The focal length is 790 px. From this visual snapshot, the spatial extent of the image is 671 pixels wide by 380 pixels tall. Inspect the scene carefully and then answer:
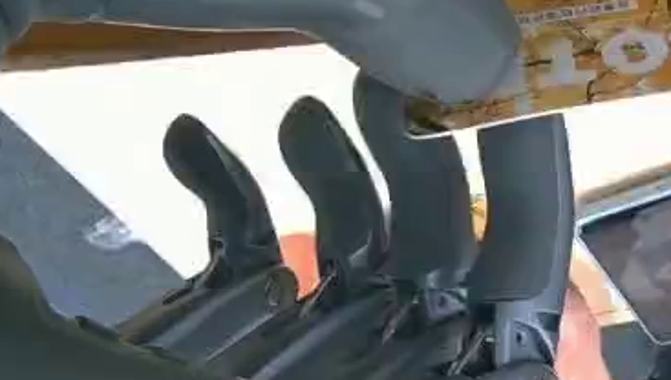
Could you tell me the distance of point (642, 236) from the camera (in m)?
0.40

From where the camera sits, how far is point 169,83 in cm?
36.0

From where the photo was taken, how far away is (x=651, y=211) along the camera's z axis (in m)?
0.38

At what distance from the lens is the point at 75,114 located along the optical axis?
1.245 ft

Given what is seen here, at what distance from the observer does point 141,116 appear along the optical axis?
1.240 feet

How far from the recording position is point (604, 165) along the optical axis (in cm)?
37.5

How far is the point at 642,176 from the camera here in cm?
37.9

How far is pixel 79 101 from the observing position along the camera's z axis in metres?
0.37

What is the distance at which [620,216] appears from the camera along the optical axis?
1.262 feet
